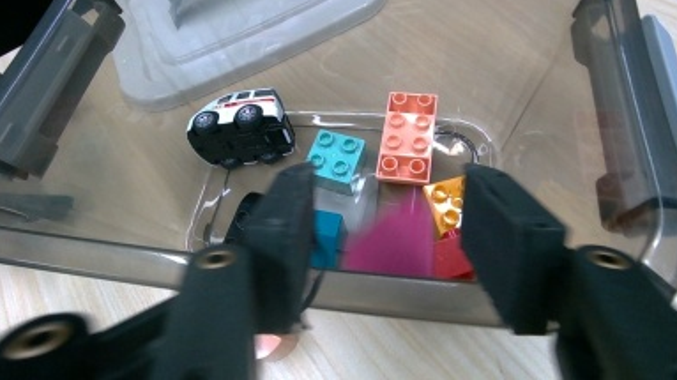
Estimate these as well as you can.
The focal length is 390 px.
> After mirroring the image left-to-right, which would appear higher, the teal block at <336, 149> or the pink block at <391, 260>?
the teal block
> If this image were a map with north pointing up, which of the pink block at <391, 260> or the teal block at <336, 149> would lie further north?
the teal block
